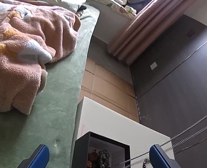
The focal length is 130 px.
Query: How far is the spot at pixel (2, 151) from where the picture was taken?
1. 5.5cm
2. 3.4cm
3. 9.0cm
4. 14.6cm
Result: 4
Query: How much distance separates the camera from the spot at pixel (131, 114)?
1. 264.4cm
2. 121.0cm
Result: 2
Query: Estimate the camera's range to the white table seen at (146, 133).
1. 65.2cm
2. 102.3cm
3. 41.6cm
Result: 3
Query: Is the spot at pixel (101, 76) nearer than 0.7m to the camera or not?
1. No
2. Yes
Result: 1
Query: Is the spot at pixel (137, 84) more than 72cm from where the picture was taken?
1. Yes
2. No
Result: 1
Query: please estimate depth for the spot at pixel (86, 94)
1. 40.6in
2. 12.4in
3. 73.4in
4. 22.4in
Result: 1
